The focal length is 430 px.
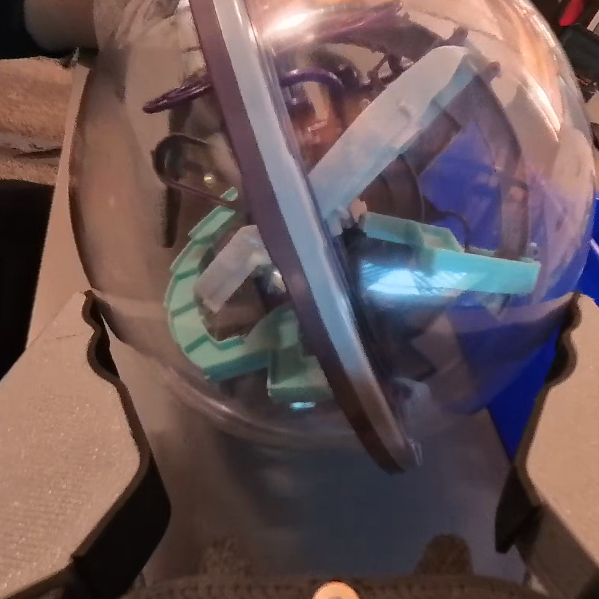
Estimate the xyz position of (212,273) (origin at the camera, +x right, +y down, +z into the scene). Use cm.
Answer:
(-1.7, -0.5, 8.9)

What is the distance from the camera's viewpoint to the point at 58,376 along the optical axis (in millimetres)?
93

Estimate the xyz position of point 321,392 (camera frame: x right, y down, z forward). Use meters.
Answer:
(0.005, 0.020, 0.091)

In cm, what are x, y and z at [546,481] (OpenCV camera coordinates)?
(4.0, 2.9, 6.5)

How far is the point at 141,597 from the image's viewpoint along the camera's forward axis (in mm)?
51

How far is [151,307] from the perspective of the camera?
0.329 ft

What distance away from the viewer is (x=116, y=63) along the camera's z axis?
10.2cm

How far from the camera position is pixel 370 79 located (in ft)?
0.282

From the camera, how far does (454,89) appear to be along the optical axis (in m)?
0.086

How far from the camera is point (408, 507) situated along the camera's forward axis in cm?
18.2

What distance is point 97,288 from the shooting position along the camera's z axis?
0.374 ft

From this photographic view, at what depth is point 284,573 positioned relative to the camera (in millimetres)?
155
